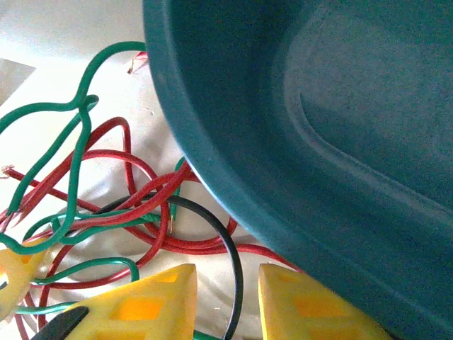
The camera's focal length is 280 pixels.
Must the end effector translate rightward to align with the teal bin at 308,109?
Yes.
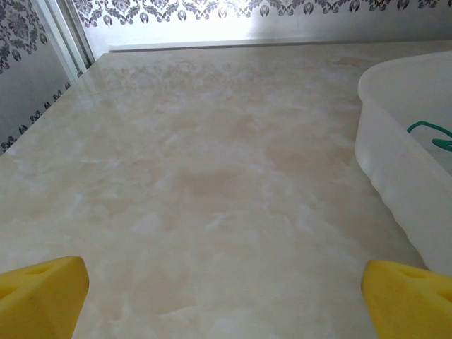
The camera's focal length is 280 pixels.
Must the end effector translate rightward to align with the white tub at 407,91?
Yes.
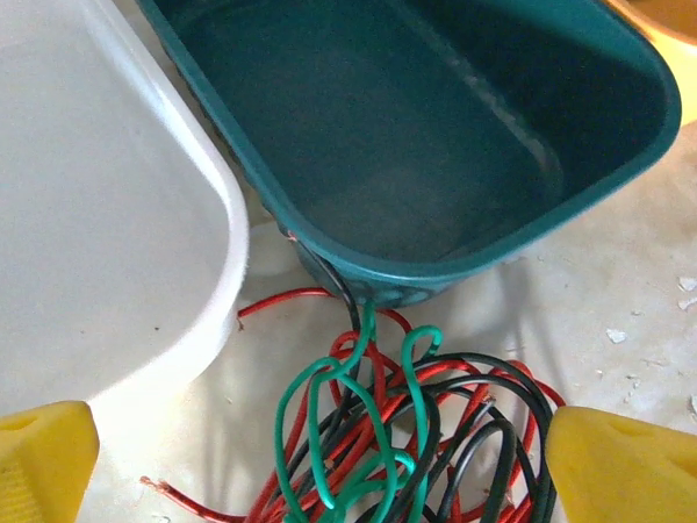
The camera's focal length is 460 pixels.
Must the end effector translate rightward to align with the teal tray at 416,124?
Yes.
